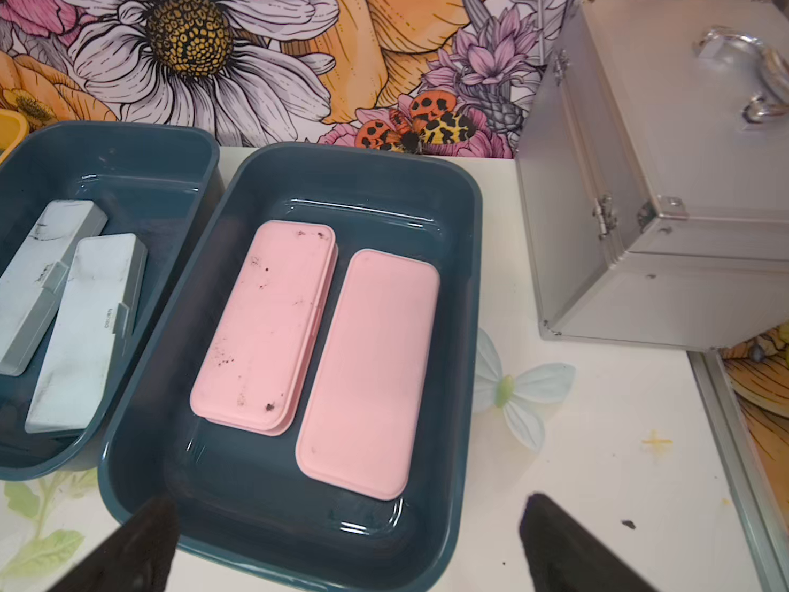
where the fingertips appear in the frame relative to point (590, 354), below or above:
Below.
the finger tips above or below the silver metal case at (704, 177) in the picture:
Below.
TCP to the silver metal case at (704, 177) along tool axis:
0.170 m.
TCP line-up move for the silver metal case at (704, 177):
0.219 m to the right and 0.052 m up.
